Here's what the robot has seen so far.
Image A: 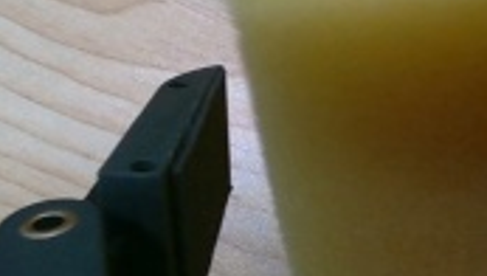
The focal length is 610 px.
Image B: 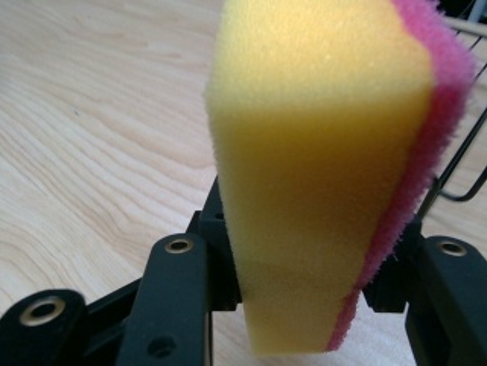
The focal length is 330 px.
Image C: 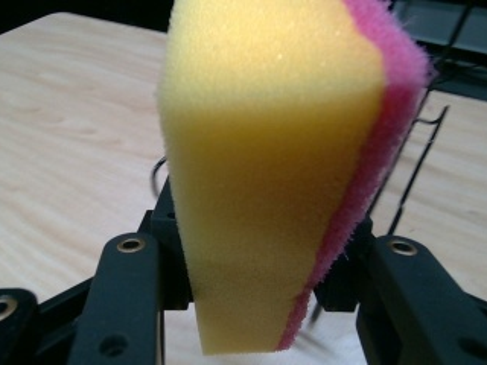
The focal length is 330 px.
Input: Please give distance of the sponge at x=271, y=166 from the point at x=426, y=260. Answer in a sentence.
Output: It comes to 5 cm.
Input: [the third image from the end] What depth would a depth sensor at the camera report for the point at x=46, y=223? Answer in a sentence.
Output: That's 7 cm.
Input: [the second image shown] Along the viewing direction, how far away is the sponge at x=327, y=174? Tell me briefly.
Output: Depth: 4 cm.
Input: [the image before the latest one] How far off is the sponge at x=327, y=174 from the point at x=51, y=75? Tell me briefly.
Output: Straight line: 37 cm.
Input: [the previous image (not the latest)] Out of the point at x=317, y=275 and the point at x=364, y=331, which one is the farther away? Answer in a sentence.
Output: That's the point at x=364, y=331.
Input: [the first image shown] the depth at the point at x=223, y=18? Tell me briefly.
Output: Depth: 18 cm.
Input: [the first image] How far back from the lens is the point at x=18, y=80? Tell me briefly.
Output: Roughly 18 cm from the viewpoint.
